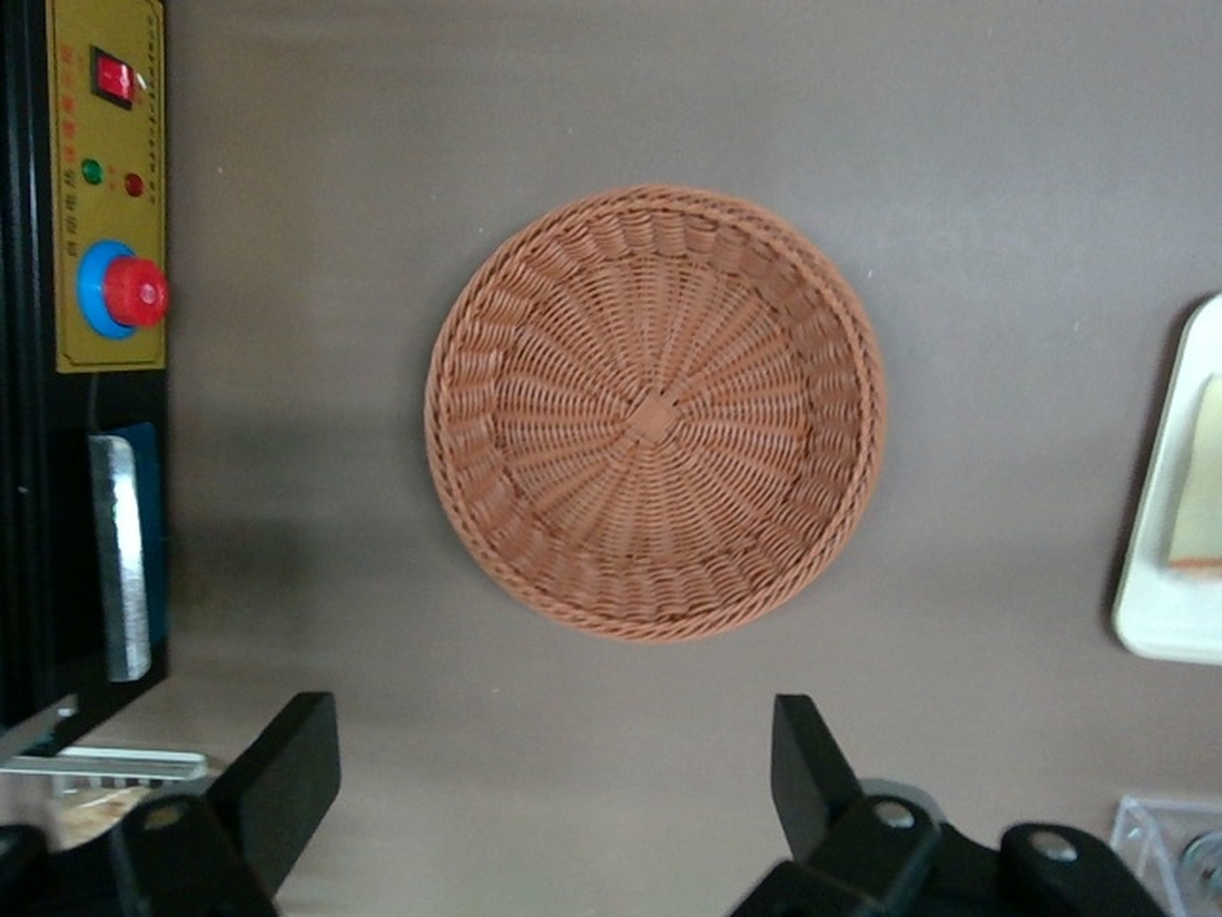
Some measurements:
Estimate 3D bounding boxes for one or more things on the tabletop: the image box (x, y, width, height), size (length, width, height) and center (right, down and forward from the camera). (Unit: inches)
1. round wicker basket: [426, 185, 458, 457]; [11.2, 11.2, 2.3]; [1.1, -1.0, 19.7] in

